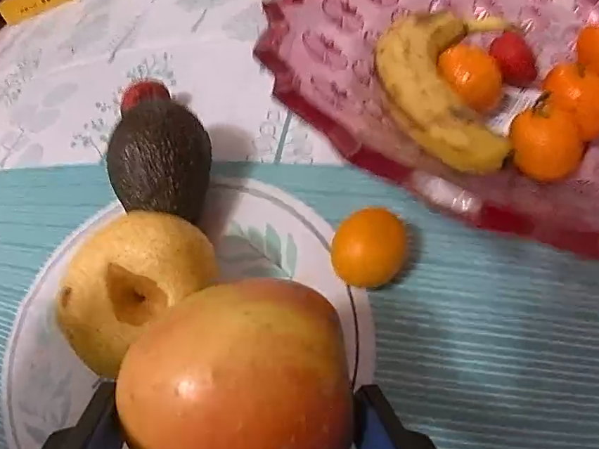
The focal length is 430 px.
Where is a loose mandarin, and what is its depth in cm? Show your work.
Location: (370, 246)
Opposite edges: (370, 206), (370, 289)
Apparent span = 289 - 206 = 83 px
Real span ≈ 3.4 cm
Depth = focal length * real span / apparent span = 430 * 3.4 / 83 = 17.6 cm
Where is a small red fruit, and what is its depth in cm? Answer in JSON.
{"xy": [511, 57], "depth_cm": 18.7}
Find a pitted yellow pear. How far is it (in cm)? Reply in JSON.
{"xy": [133, 296], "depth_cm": 16.2}
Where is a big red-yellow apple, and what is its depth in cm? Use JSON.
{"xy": [233, 391], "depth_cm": 9.3}
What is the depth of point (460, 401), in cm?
15.0
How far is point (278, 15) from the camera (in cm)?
19.3
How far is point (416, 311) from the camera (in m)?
0.173
